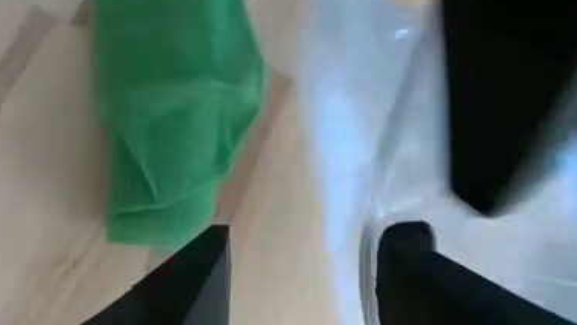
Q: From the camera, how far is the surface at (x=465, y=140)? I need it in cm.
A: 9.0 centimeters.
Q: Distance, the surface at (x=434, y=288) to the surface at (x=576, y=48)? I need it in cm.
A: 3.9 centimeters.
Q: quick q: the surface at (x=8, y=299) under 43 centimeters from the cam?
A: Yes.
